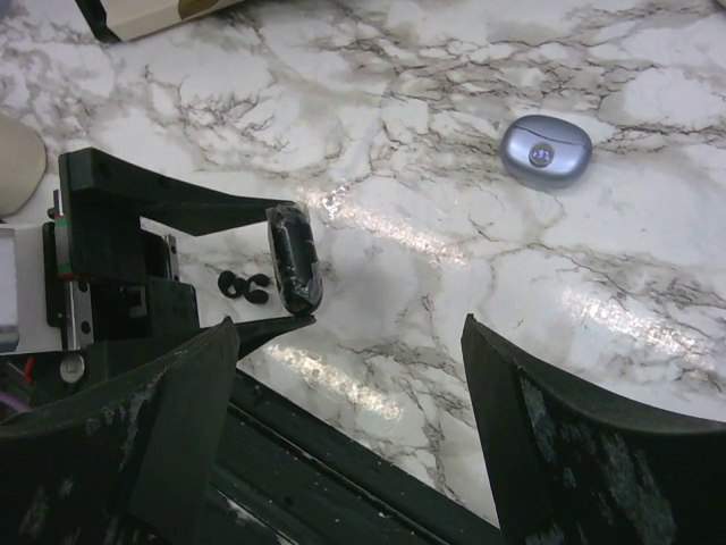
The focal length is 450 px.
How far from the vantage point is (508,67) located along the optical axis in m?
0.35

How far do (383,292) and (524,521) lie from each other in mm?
270

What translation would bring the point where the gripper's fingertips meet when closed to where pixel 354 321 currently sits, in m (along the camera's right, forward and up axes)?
(-0.003, 0.214, -0.019)

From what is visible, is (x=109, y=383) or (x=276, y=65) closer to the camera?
(x=109, y=383)

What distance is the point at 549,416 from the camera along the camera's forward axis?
3.13 inches

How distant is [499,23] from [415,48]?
0.07 m

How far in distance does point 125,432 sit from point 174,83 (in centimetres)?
45.7

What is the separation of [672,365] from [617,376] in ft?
0.11

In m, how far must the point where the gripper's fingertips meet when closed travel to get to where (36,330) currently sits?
0.14

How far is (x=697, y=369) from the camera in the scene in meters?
0.29

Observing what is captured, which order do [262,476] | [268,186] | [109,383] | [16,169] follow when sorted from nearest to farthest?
[109,383]
[262,476]
[268,186]
[16,169]

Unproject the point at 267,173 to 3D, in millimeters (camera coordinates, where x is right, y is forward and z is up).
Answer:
(-90, 405, 92)

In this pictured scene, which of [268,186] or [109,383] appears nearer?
[109,383]

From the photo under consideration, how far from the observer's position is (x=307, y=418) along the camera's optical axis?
36.7 cm

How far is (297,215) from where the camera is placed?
0.26m

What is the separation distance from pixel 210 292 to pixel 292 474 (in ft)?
0.57

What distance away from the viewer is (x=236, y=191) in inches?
16.22

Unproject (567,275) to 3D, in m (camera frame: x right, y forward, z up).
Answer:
(0.147, 0.323, 0.000)

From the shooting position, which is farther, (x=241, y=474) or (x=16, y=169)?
(x=16, y=169)

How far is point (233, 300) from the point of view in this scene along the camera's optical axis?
15.64 inches

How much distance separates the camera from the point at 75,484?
6.7cm

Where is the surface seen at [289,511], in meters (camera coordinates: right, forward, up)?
(-0.062, 0.358, -0.192)

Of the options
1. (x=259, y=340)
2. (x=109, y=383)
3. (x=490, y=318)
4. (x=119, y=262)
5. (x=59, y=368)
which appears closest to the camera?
(x=109, y=383)

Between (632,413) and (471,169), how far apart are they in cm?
30.3

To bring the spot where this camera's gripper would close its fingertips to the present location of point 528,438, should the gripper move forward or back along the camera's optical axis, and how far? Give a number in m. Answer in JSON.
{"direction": "back", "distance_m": 0.059}

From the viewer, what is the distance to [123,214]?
0.778 ft

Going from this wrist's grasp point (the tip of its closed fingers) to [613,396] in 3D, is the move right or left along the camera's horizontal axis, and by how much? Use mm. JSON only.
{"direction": "right", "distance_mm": 54}
